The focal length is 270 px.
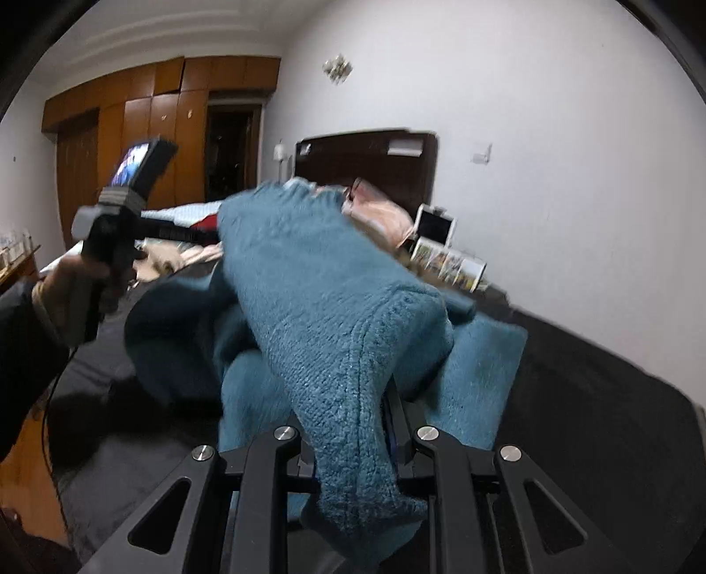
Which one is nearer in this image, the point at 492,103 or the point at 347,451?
the point at 347,451

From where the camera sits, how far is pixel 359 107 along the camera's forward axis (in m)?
1.412

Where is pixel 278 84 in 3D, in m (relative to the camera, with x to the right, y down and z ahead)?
(-1.036, -2.848, 2.456)

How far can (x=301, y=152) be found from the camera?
2.184 metres

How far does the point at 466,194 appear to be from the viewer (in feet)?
3.336

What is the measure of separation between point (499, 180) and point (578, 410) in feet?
3.039

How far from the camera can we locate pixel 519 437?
213 millimetres

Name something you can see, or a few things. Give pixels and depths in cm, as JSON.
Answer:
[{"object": "fuzzy teal-blue sweater", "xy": [327, 305], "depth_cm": 10.7}]

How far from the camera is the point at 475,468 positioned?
0.208 feet

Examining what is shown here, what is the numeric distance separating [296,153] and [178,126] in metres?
1.686

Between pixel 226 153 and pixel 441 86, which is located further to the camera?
pixel 226 153

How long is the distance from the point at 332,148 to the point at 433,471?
6.757 ft

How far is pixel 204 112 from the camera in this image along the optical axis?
7.304 ft

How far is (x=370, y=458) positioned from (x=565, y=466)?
0.843ft

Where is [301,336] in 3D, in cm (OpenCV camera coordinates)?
(-2.2, 1.1, 10.0)

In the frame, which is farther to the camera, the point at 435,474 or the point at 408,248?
the point at 408,248

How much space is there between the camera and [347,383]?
84 mm

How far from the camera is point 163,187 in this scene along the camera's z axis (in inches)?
94.96
